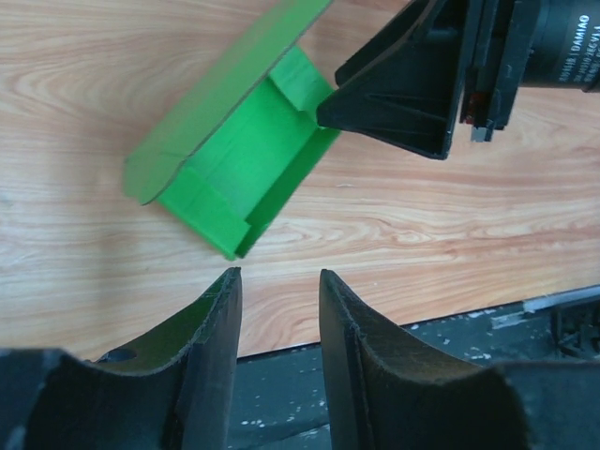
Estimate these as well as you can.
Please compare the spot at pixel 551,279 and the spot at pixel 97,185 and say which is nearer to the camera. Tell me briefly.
It's the spot at pixel 97,185.
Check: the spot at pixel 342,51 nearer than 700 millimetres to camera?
Yes.
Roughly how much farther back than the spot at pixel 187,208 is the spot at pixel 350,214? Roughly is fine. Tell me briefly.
By about 82 millimetres.
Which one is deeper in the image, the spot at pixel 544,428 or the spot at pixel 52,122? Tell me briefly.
I think the spot at pixel 52,122.
